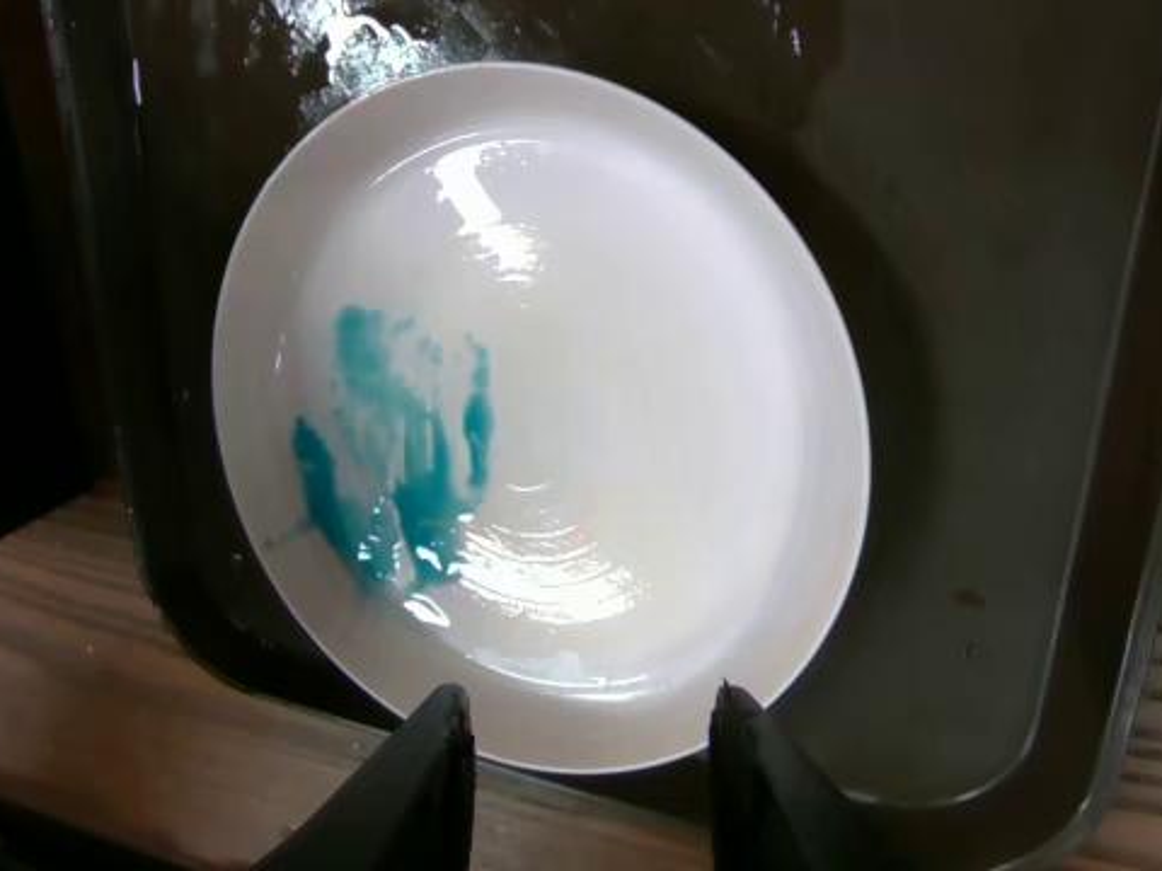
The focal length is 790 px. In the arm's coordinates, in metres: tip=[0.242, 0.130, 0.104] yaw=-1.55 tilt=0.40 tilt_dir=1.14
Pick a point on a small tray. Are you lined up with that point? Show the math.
Small tray: pixel (1010, 153)
Where the gripper would land: (753, 467)
Offset right in the picture ~ 0.049 m
Offset up in the picture ~ 0.073 m
Picture right, in the arm's axes = (cos(yaw), sin(yaw)) = (cos(-1.55), sin(-1.55)) = (0.021, -1.000)
Picture up, in the arm's axes = (-sin(yaw), cos(yaw)) = (1.000, 0.021)
Move = offset right * picture right + offset up * picture up = 0.049 * (0.021, -1.000) + 0.073 * (1.000, 0.021) = (0.074, -0.047) m
New position = tip + move = (0.242, 0.130) + (0.074, -0.047) = (0.316, 0.083) m
Distance to move = sqrt(0.074**2 + (-0.047)**2) = 0.088 m
Lined up (within 0.02 m)? 0.088 >= 0.02, so no
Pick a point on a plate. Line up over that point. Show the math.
Plate: pixel (541, 407)
Where the gripper would land: (753, 467)
Offset right in the picture ~ -0.058 m
Offset up in the picture ~ 0.010 m
Picture right, in the arm's axes = (cos(yaw), sin(yaw)) = (cos(-1.55), sin(-1.55)) = (0.021, -1.000)
Picture up, in the arm's axes = (-sin(yaw), cos(yaw)) = (1.000, 0.021)
Move = offset right * picture right + offset up * picture up = -0.058 * (0.021, -1.000) + 0.010 * (1.000, 0.021) = (0.009, 0.058) m
New position = tip + move = (0.242, 0.130) + (0.009, 0.058) = (0.251, 0.188) m
Distance to move = sqrt(0.009**2 + 0.058**2) = 0.059 m
Lined up before the move (within 0.02 m)? 0.059 >= 0.02, so no
